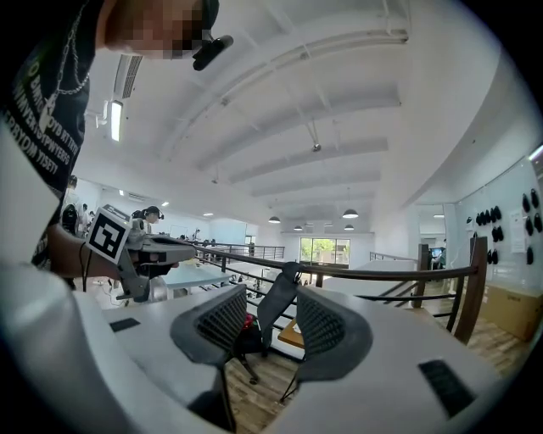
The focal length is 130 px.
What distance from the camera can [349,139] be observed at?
8.202 ft

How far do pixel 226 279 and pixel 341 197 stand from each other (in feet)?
17.826

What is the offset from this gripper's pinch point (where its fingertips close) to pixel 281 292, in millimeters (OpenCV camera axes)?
(87, 546, 889)

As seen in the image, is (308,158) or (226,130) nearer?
(226,130)

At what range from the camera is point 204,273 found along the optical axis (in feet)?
4.711

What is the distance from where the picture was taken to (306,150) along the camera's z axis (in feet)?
10.353

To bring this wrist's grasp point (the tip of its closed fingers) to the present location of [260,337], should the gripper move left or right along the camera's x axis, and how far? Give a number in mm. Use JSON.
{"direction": "left", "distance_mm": 84}

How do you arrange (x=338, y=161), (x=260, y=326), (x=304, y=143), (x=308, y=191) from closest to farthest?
(x=260, y=326) → (x=304, y=143) → (x=338, y=161) → (x=308, y=191)

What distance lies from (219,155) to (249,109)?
1748 mm

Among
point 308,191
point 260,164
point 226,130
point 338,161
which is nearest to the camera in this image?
point 226,130

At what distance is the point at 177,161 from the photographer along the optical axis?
132.79 inches

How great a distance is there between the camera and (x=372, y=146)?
2.486 m

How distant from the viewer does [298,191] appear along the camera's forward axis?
5.393 meters

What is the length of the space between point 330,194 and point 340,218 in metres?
1.478

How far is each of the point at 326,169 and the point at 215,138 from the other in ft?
10.842

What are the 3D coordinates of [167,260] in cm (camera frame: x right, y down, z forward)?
(-18.5, 7.1, 18.6)

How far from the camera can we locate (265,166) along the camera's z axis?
4092 mm

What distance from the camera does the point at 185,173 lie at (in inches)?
156.06

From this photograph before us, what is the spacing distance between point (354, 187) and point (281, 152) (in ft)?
10.417

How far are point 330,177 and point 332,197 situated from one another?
52.05 inches

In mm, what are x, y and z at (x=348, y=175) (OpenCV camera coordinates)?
(2657, -1563, 3935)

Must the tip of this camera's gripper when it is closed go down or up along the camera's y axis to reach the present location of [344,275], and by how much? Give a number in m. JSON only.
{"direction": "down", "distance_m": 0.421}

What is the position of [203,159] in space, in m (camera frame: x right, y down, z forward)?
(-2.181, -1.948, 3.577)

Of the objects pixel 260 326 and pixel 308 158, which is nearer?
pixel 260 326

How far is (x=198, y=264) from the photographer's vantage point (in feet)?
5.222

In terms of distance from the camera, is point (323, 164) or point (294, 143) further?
point (323, 164)

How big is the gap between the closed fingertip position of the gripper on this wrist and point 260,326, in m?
1.182
